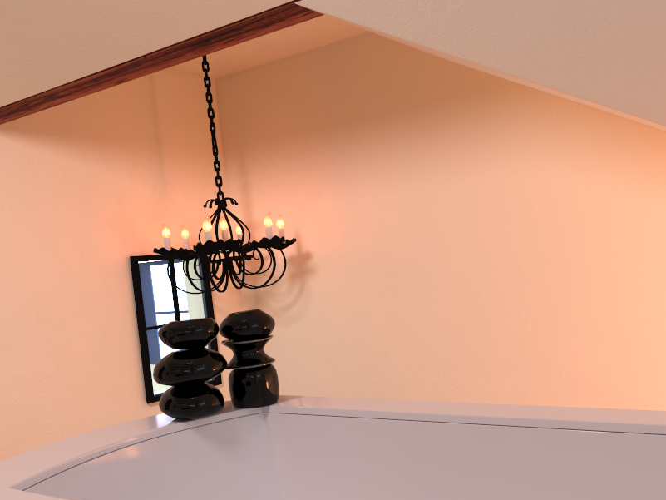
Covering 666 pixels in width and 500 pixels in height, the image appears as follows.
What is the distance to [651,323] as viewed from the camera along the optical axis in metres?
2.57

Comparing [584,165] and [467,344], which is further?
[467,344]

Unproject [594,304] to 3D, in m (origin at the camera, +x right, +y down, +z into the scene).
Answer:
(0.94, 0.20, 2.68)

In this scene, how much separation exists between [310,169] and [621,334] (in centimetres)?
151

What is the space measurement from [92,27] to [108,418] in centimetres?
165

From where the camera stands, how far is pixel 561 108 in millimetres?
2723

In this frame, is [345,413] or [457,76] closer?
[345,413]

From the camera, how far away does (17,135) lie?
2.77 metres

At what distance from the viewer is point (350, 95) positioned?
3247 millimetres

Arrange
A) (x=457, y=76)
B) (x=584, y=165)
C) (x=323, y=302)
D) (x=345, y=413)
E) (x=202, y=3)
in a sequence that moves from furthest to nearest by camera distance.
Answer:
(x=323, y=302) → (x=457, y=76) → (x=584, y=165) → (x=202, y=3) → (x=345, y=413)

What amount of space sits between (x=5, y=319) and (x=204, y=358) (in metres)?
1.50

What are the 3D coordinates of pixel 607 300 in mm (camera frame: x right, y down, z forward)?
(981, 182, 2652)

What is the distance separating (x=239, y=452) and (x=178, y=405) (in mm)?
173

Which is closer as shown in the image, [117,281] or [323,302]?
[117,281]

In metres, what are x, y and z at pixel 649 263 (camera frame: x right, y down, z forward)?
(1.09, 0.05, 2.57)

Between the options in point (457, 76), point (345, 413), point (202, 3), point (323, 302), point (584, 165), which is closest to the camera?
point (345, 413)

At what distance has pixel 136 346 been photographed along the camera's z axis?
3.12 metres

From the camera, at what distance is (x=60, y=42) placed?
2049 mm

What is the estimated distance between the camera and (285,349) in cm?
352

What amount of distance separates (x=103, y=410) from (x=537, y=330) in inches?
68.8

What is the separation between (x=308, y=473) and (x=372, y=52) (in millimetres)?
2130

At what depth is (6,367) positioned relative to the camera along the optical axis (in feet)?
8.63

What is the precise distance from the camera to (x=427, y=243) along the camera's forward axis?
3051 mm
